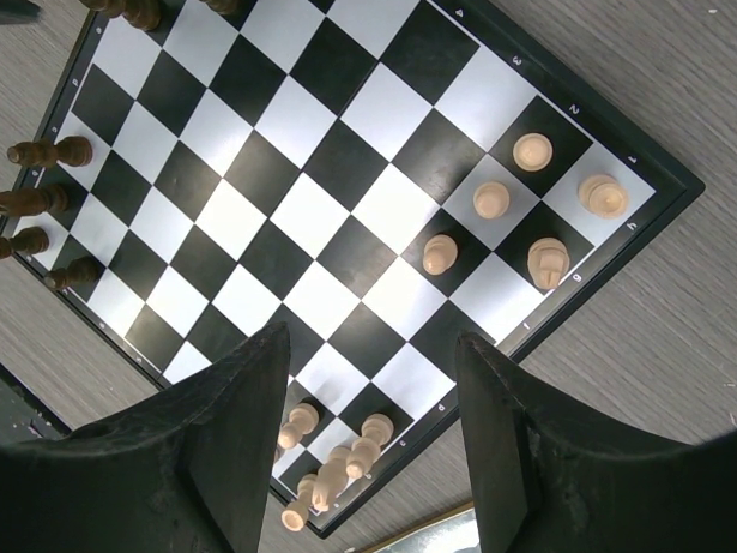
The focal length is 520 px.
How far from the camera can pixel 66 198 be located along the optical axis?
0.306m

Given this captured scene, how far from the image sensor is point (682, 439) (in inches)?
9.94

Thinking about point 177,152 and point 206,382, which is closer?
point 206,382

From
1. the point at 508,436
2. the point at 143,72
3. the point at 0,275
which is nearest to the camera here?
the point at 508,436

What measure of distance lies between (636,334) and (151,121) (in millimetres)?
270

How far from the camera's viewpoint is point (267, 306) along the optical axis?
284mm

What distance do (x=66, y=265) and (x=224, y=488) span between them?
284mm

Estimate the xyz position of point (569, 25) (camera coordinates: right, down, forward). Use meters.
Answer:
(0.087, -0.109, 0.223)

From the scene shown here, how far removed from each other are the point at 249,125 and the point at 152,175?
2.62 inches

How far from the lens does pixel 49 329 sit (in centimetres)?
36.1

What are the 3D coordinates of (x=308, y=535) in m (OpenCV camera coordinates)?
(-0.039, 0.171, 0.339)

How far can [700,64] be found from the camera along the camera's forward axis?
0.212m

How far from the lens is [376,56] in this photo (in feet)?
0.768

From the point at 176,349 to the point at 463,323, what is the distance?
17.2cm

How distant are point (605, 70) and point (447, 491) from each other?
0.235 metres

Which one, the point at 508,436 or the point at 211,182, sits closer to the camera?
the point at 508,436

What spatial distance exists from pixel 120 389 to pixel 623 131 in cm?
34.0

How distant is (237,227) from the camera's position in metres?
0.277

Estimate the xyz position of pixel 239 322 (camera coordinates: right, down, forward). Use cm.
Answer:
(-7.3, 2.6, 29.3)

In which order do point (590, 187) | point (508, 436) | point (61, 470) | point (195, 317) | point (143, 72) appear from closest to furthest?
point (61, 470) → point (508, 436) → point (590, 187) → point (143, 72) → point (195, 317)

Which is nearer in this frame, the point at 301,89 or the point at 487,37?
the point at 487,37

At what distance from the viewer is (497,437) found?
9.3 centimetres

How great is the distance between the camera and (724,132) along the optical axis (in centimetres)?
21.5
